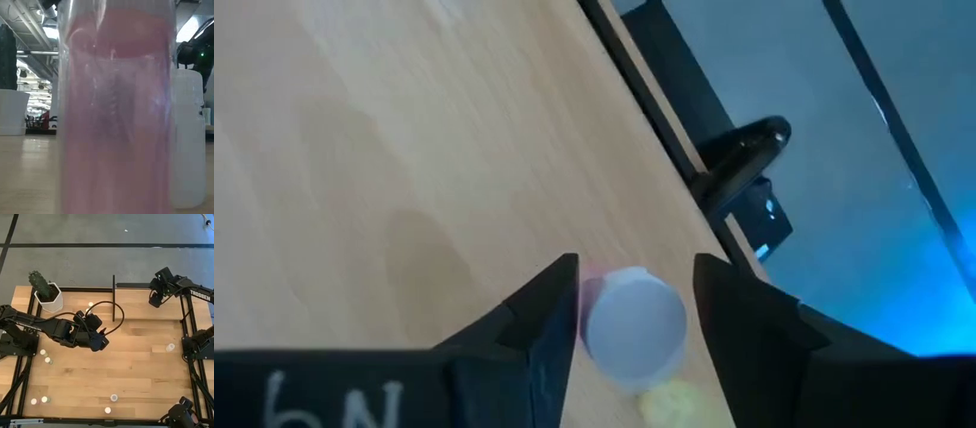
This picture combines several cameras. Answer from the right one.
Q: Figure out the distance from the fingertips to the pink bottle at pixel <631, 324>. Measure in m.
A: 0.02 m, roughly.
